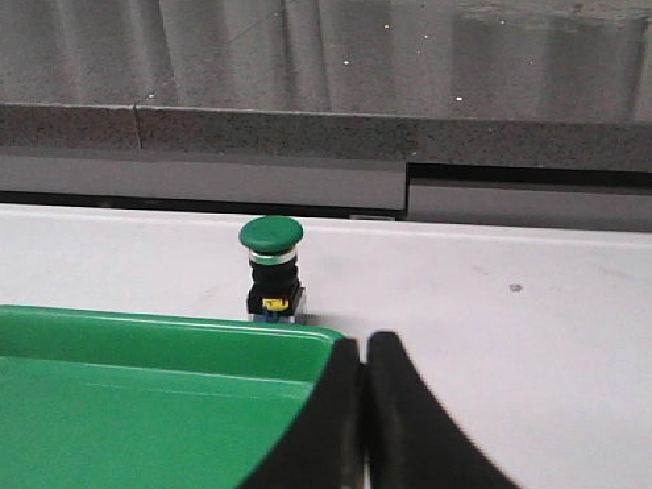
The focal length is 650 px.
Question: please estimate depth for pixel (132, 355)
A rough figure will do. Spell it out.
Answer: Forty centimetres

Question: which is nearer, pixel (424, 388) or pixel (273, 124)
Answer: Pixel (424, 388)

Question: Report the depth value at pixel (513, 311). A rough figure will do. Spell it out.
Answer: Forty-four centimetres

